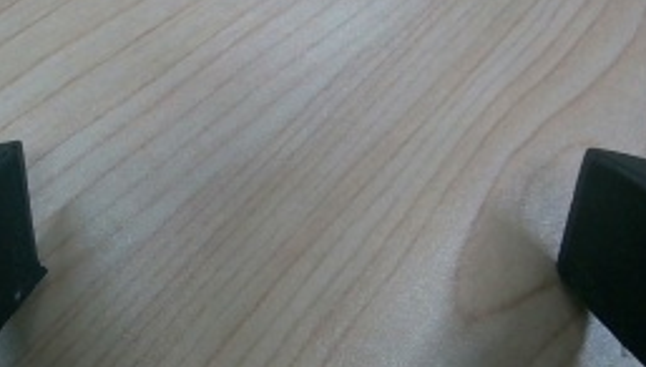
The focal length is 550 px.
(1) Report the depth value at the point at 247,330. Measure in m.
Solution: 0.092
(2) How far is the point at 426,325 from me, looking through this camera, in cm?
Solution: 9.7
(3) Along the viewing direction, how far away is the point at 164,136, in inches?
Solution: 4.0
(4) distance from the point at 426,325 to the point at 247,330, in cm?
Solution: 3.0
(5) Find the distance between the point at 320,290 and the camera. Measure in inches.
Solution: 3.8
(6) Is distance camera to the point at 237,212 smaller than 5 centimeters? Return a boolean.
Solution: False
